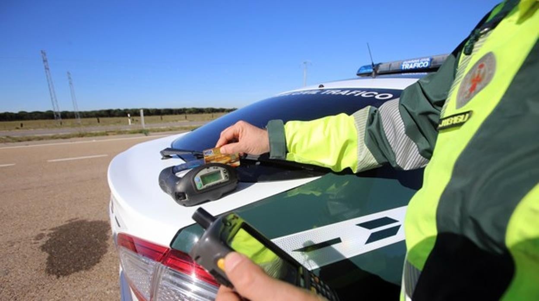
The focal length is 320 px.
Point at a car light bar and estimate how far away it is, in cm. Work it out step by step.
Pixel: (404, 66)
Edge pixels: (356, 73), (445, 61)
Size in pixels = √((445 − 356)² + (73 − 61)²) = 90 px
Real size ≈ 58.6 cm
Depth = focal length × real size ÷ size in pixels = 320 × 58.6 ÷ 90 = 208.4 cm
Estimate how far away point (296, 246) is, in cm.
86.2
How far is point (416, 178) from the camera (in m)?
1.129
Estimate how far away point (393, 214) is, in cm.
102.8
